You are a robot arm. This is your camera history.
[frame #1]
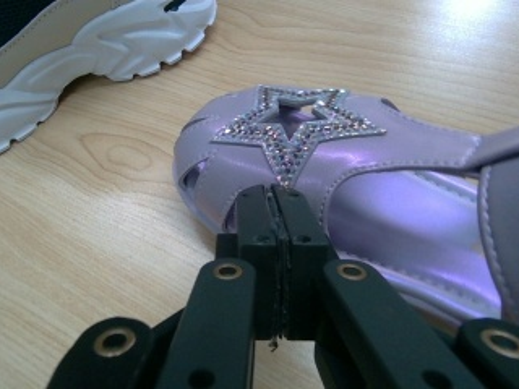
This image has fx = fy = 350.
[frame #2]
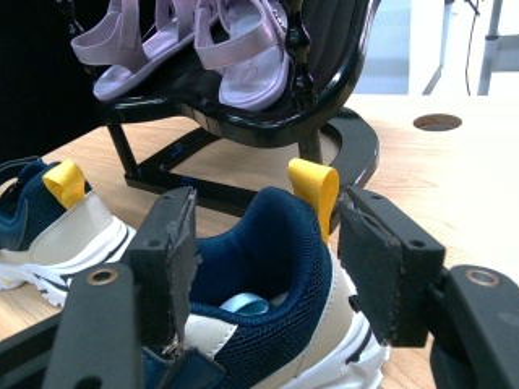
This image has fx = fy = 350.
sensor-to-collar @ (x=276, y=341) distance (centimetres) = 13.7
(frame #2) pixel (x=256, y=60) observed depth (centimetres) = 26.4
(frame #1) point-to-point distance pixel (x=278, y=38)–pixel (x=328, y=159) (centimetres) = 14.4
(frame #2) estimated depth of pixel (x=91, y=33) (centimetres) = 33.3
